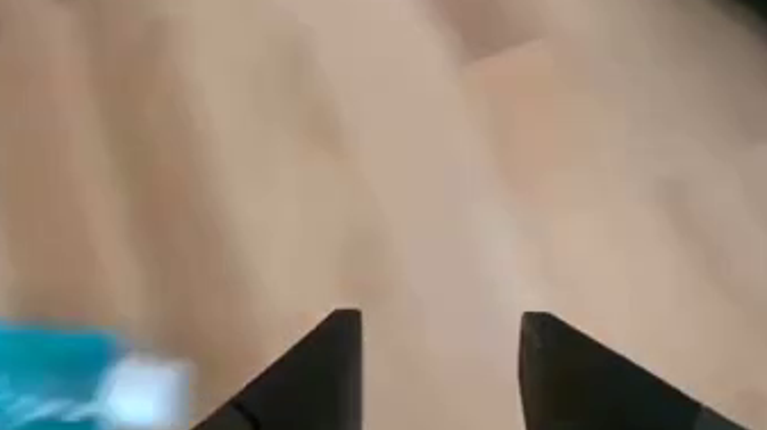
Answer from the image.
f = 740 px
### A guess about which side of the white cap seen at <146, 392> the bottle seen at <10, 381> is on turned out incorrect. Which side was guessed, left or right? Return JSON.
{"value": "right"}

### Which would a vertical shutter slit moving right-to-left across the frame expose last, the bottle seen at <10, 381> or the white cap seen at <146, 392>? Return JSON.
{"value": "the bottle"}

